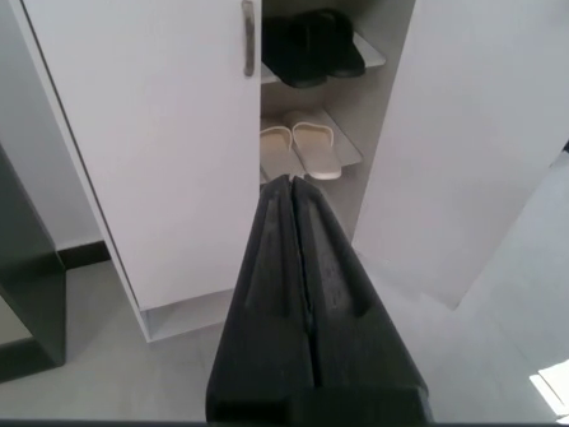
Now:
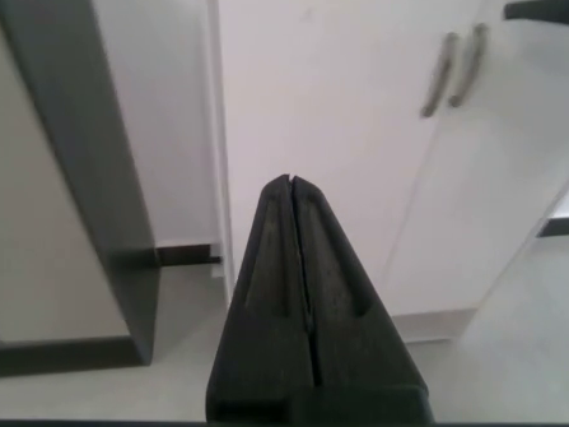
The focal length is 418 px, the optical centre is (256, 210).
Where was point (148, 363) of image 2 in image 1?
[62, 364]
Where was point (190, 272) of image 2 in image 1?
[97, 270]
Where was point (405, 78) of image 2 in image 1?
[217, 43]
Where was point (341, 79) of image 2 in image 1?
[158, 50]
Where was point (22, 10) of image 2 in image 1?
out of view
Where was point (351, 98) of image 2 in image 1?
[174, 67]
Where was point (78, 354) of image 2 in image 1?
out of view
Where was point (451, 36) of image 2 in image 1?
[247, 0]
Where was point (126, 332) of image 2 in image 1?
[28, 334]
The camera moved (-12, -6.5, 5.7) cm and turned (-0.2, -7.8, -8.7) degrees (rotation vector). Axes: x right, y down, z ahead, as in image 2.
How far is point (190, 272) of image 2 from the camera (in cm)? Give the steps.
In image 1: (97, 270)
Lens distortion: small
With the camera's turn undone = (97, 270) rotated by (0.2, 7.8, 8.7) degrees = (152, 247)
Parallax in x = 152 - 190 = -38 px
Pixels from centre = 152 - 256 = -104 px
Depth = (focal length * move right - pixels from centre * move ahead) / parallax = (418 * (-12) - (-104) * 5.7) / (-38) = (-5016 - (-592.8)) / (-38) = -4423.2 / (-38) = 116.4 cm
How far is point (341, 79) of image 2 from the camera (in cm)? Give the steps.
In image 1: (158, 50)
Lens distortion: small
With the camera's turn undone = (158, 50) rotated by (0.2, 7.8, 8.7) degrees = (241, 43)
Parallax in x = 241 - 341 = -100 px
Pixels from centre = 241 - 256 = -15 px
Depth = (focal length * move right - pixels from centre * move ahead) / parallax = (418 * (-12) - (-15) * 5.7) / (-100) = (-5016 - (-85.5)) / (-100) = -4930.5 / (-100) = 49.3 cm
